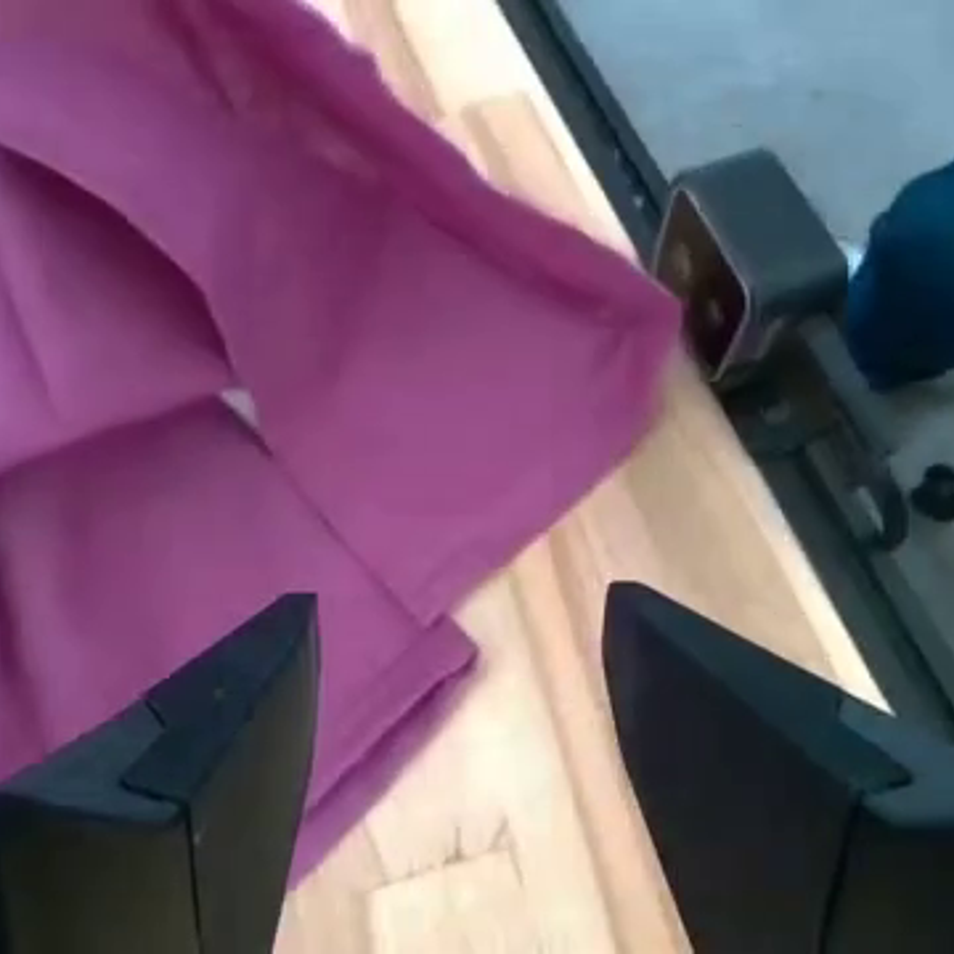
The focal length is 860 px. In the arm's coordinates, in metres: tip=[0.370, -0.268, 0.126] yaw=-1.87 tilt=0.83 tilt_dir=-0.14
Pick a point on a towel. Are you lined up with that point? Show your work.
Towel: pixel (120, 398)
Going straight down, the gripper lands at: (510, 778)
Offset right in the image ≈ -0.109 m
Offset up in the image ≈ 0.108 m
Image right, in the arm's axes = (cos(yaw), sin(yaw)) = (cos(-1.87), sin(-1.87)) = (-0.295, -0.956)
Image up, in the arm's axes = (-sin(yaw), cos(yaw)) = (0.956, -0.295)
Move = offset right × image right + offset up × image up = -0.109 × (-0.295, -0.956) + 0.108 × (0.956, -0.295) = (0.135, 0.072) m
Goal = tip + move = (0.370, -0.268) + (0.135, 0.072) = (0.505, -0.196) m
Distance to move = √(0.135² + 0.072²) = 0.153 m
Lined up (within 0.02 m)? 0.153 ≥ 0.02, so no
